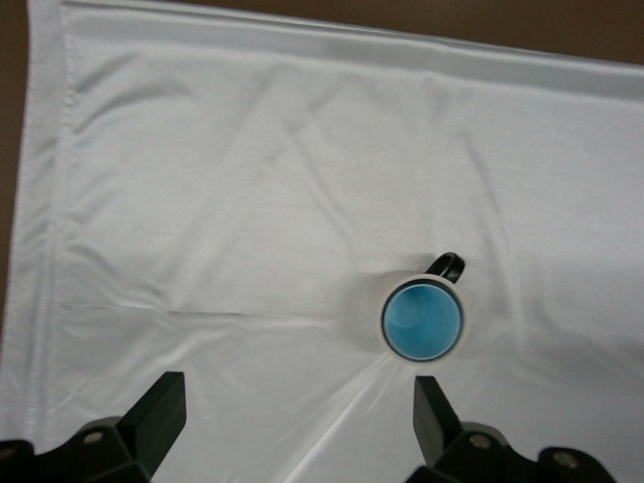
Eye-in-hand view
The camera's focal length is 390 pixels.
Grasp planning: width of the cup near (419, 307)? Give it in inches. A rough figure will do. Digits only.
3

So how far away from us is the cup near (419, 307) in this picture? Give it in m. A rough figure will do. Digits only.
0.45

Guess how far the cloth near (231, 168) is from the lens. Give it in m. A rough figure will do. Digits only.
0.47

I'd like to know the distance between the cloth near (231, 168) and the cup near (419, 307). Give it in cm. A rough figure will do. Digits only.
28

